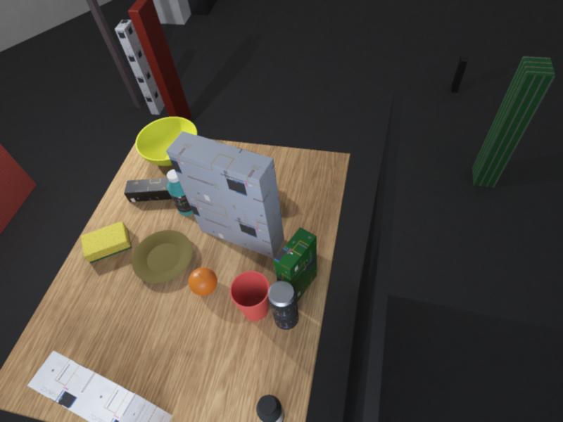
Going straight from the can seen at x=283, y=304 to the bottle seen at x=269, y=409 covers 18 cm.
The can seen at x=283, y=304 sits 74 cm from the camera.
As for the box seen at x=92, y=394 and the sponge seen at x=105, y=242, the farther away is the sponge.
